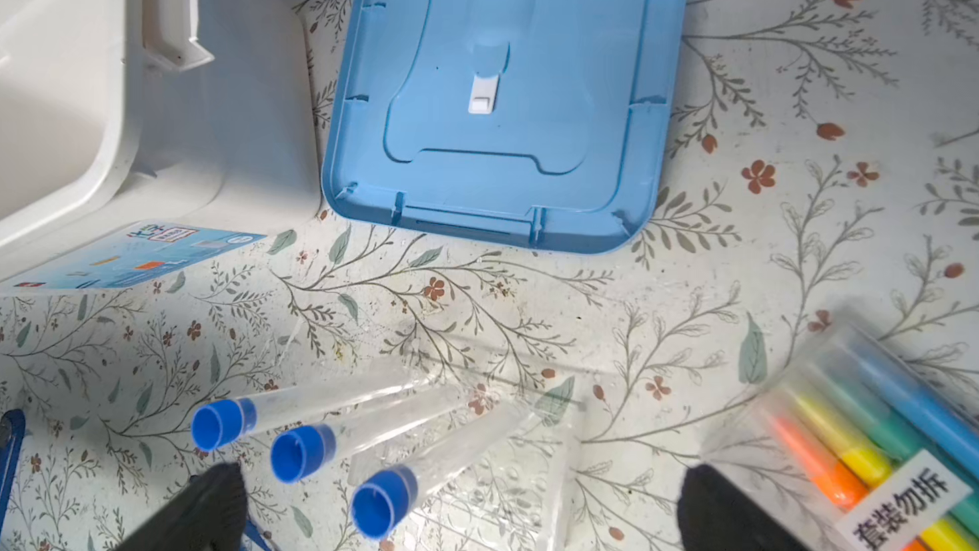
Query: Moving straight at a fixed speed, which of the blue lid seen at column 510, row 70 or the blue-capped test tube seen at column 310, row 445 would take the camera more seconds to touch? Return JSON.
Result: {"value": "the blue lid"}
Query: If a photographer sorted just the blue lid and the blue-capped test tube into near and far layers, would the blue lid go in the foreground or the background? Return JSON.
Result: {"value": "the background"}
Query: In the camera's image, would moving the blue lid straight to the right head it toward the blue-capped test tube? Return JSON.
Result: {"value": "no"}
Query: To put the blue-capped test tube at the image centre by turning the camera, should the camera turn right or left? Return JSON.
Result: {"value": "left"}
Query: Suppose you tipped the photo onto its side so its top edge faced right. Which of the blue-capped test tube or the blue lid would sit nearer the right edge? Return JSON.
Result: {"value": "the blue lid"}
